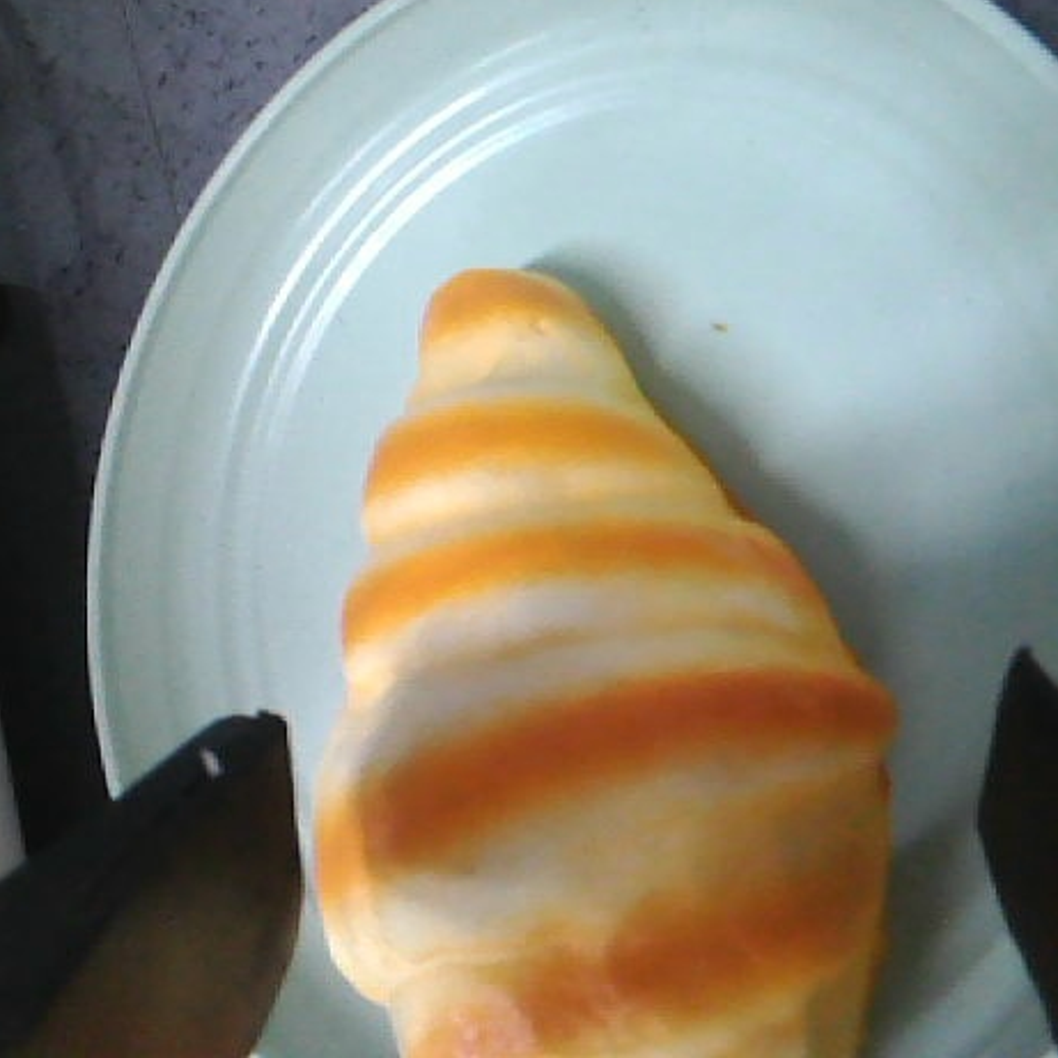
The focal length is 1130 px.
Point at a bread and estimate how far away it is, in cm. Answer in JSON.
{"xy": [604, 781], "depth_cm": 12.4}
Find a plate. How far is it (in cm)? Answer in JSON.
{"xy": [875, 253], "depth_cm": 17.1}
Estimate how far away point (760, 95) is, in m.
0.177
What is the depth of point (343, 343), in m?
0.222
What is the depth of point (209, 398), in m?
0.226
